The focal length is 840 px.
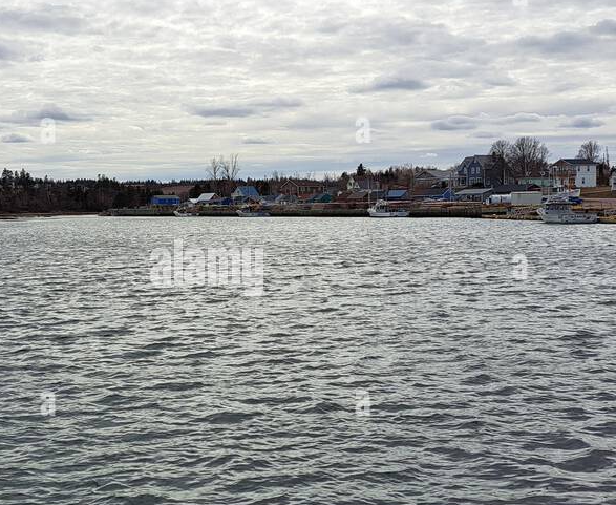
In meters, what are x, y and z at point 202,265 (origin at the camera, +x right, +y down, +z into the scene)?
(-8.14, 1.00, 64.10)

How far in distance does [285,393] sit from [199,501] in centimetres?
674

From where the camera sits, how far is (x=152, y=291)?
4162 cm

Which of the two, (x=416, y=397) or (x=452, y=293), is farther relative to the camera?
(x=452, y=293)

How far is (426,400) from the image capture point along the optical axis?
55.5ft

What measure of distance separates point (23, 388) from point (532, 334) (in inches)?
615

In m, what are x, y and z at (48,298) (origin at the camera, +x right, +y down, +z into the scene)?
(-12.14, 2.16, 38.42)

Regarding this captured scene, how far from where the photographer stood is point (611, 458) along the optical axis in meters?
12.9

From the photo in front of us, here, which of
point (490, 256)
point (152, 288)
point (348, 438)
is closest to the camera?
point (348, 438)

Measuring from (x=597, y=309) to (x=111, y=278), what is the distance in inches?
1127

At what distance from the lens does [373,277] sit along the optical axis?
162ft

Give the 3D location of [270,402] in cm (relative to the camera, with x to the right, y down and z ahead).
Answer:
(-76, 300, 1666)

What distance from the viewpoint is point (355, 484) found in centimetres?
1162

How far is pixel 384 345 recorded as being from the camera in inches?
946

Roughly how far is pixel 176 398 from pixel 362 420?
408cm

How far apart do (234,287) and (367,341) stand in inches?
778

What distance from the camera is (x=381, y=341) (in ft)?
81.5

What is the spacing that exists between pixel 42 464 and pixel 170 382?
245 inches

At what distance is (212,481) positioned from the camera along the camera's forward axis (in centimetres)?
1171

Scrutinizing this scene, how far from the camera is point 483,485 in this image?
11659mm

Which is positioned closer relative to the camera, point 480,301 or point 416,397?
point 416,397

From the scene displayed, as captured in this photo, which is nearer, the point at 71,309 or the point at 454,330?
the point at 454,330

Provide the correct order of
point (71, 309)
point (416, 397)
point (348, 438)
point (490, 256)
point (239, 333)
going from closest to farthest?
point (348, 438), point (416, 397), point (239, 333), point (71, 309), point (490, 256)
